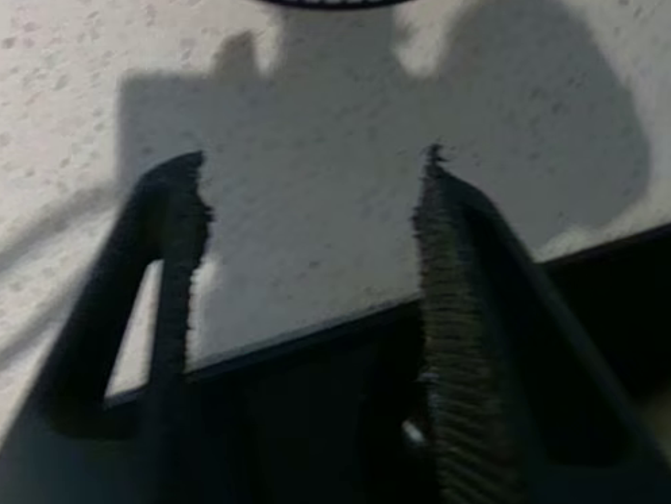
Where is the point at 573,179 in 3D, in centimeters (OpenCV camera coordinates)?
(8.1, -2.5, 31.3)

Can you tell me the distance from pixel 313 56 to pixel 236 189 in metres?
0.047

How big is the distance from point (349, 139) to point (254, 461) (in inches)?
4.47

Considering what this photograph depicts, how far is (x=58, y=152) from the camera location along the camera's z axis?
243 millimetres

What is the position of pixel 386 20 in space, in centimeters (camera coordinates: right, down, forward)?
(1.5, -7.0, 26.7)

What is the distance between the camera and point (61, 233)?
251 mm

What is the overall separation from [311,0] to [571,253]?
14.9cm

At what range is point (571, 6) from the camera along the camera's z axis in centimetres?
28.8

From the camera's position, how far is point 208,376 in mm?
283

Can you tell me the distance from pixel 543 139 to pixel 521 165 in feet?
0.036

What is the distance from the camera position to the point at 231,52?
25.2 cm

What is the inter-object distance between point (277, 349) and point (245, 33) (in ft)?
0.344

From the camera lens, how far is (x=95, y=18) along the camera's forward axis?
23.4cm

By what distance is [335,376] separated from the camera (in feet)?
0.984

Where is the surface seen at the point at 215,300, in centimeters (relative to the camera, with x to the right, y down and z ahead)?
(-4.0, 1.6, 28.0)

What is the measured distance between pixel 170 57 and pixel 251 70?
25 millimetres

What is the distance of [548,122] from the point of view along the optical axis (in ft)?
0.988

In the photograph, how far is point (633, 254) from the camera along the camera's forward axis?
1.088 ft
